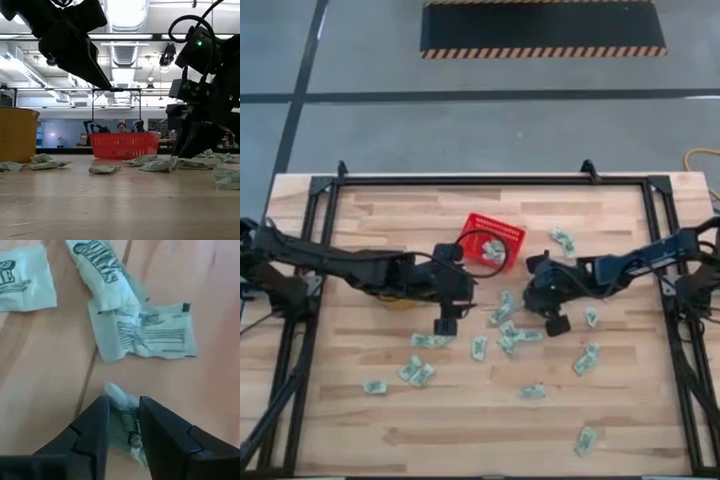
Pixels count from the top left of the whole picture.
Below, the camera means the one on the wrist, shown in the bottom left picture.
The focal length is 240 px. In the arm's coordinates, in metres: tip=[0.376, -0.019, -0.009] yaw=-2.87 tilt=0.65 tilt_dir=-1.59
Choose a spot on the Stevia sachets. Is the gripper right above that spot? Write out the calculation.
Stevia sachets: at (3, 280)
Spot straight below the gripper: (128, 408)
Gap right in the picture ≈ -0.059 m
Gap up in the picture ≈ 0.056 m
Picture right, in the arm's axes = (cos(yaw), sin(yaw)) = (cos(-2.87), sin(-2.87)) = (-0.963, -0.268)
Picture up, in the arm's axes = (-sin(yaw), cos(yaw)) = (0.268, -0.963)
Move = gap right * picture right + gap up * picture up = -0.059 * (-0.963, -0.268) + 0.056 * (0.268, -0.963) = (0.072, -0.038) m
New position = tip + move = (0.376, -0.019) + (0.072, -0.038) = (0.448, -0.057) m
Distance to move = sqrt(0.072^2 + (-0.038)^2) = 0.081 m
Lined up (within 0.02 m)? 0.081 >= 0.02, so no
